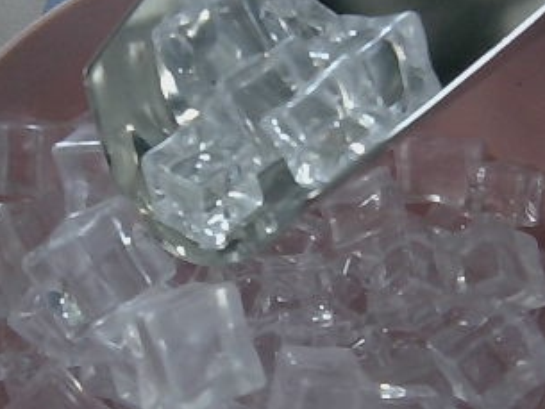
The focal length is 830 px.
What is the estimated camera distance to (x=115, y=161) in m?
0.207

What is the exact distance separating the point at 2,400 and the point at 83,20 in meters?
0.117

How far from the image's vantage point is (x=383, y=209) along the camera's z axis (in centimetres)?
24.9

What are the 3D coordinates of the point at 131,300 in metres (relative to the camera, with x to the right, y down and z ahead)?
(-0.035, 0.024, 0.206)

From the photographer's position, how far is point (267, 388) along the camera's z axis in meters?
0.200

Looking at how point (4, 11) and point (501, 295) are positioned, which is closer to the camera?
point (501, 295)

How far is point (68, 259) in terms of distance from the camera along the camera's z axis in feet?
0.685

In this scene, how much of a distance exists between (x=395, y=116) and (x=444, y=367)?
0.068m

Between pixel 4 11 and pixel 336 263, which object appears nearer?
pixel 336 263

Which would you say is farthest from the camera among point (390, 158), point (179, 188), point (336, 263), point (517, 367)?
point (390, 158)

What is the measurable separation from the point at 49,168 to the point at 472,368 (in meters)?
0.127

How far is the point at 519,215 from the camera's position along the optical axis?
0.254 m

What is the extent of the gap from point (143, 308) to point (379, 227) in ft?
0.259

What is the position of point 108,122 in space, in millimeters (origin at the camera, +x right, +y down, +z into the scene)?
(-41, -20, 206)

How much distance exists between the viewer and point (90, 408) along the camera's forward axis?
0.195 meters

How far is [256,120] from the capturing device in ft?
0.636

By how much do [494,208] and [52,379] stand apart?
14.2 centimetres

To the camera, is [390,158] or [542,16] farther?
[390,158]

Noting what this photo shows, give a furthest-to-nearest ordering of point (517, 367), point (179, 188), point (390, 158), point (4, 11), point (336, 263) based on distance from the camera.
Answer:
point (4, 11)
point (390, 158)
point (336, 263)
point (517, 367)
point (179, 188)

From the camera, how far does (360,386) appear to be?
0.625ft

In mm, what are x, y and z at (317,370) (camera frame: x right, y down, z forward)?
(11, 39, 195)

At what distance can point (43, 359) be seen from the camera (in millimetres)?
202

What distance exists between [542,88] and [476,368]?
9.0cm
